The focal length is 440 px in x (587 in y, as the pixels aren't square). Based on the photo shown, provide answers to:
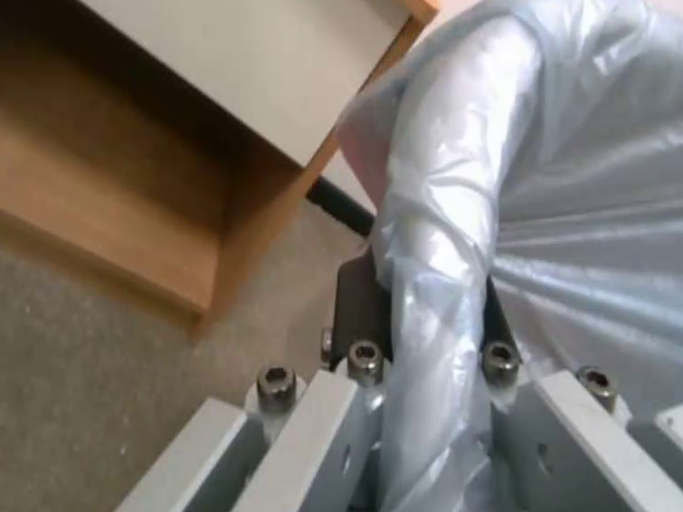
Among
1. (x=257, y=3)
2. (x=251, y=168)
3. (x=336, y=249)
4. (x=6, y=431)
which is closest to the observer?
(x=257, y=3)

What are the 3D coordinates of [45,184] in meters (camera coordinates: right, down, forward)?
(-0.318, -0.058, 0.491)

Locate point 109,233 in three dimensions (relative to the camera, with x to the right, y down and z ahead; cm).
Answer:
(-26.3, -1.9, 51.6)

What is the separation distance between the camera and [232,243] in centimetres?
55.5

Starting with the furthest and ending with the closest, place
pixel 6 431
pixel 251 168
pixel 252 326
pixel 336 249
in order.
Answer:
1. pixel 336 249
2. pixel 252 326
3. pixel 251 168
4. pixel 6 431

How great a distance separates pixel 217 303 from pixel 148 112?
24.8 cm

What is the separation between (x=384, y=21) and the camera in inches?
12.67

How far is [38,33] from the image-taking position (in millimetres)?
565

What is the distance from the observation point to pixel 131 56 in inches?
25.49

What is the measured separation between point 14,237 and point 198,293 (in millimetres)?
189

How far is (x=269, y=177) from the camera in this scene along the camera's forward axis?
506mm

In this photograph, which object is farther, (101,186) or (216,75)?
(101,186)

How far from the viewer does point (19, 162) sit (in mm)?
483

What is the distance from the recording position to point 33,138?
0.504m

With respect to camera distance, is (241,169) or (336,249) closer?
(241,169)

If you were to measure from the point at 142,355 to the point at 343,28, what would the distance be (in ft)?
1.348

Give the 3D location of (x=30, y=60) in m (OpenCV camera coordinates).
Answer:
(-0.370, -0.175, 0.543)

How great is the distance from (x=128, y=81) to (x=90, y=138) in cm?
11.0

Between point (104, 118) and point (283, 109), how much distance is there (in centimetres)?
33.0

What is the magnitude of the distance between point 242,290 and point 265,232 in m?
0.292

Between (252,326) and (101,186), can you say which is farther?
(252,326)

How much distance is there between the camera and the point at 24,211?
0.465 metres

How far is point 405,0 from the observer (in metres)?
0.294
